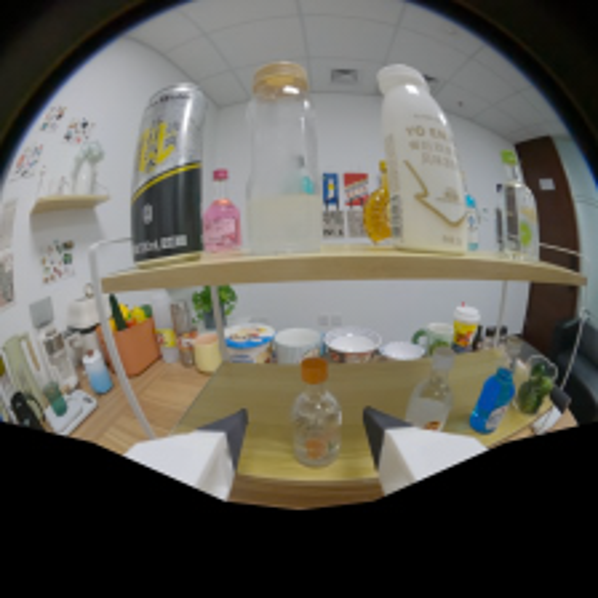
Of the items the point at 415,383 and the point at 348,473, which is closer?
the point at 348,473

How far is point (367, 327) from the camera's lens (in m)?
2.015

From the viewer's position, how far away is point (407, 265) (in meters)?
0.098

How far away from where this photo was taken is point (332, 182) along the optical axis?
68.15 inches

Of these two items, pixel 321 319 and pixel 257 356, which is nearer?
pixel 257 356

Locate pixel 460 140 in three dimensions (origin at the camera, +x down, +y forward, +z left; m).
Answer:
(-1.632, 1.443, -1.636)

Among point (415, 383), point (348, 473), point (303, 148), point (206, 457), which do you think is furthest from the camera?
point (415, 383)

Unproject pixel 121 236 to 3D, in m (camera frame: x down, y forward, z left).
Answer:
(-0.311, 0.844, 0.855)

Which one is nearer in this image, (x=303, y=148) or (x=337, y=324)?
(x=303, y=148)

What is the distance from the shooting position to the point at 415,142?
9.6 centimetres

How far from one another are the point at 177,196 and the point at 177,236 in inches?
1.02

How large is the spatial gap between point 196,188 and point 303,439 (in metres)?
0.193

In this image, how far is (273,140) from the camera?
4.17 inches

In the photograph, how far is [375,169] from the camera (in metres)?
1.668

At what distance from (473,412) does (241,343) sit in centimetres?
48.8

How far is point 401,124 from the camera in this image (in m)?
0.097

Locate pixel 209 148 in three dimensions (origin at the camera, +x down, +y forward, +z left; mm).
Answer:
(-1346, 1614, 789)

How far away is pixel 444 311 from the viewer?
1.912 metres

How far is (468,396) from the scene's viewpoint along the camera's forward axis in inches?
8.24

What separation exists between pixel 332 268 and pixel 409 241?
5.4 centimetres

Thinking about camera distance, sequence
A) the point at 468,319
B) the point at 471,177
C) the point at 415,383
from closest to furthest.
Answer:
the point at 415,383 < the point at 468,319 < the point at 471,177

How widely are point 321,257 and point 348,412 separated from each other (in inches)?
7.58

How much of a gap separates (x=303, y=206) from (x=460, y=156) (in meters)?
2.509
